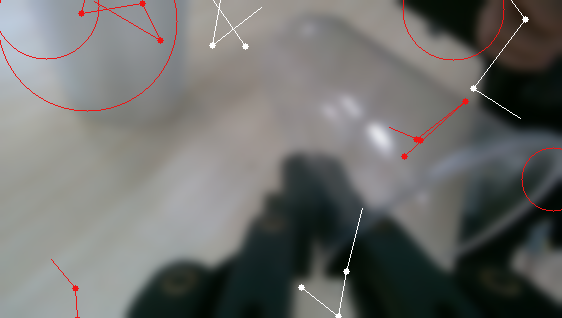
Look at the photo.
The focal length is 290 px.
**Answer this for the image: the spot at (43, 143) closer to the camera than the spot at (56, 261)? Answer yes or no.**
No.

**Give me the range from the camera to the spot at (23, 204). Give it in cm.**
The range from the camera to the spot at (23, 204) is 13.8 cm.

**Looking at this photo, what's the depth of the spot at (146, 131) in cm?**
By my estimate, the spot at (146, 131) is 18.1 cm from the camera.

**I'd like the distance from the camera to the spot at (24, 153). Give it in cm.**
The camera depth at the spot at (24, 153) is 15.1 cm.

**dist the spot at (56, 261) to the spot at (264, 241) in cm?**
From the spot at (56, 261) to the spot at (264, 241) it is 12.1 cm.

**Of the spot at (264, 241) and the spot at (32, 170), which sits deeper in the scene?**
Given the spot at (264, 241) and the spot at (32, 170), the farther one from the lens is the spot at (32, 170).

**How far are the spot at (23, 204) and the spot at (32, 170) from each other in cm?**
Straight-line distance, the spot at (23, 204) to the spot at (32, 170): 1.9 cm.

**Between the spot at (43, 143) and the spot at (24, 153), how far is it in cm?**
The distance of the spot at (24, 153) from the spot at (43, 143) is about 0.9 cm.

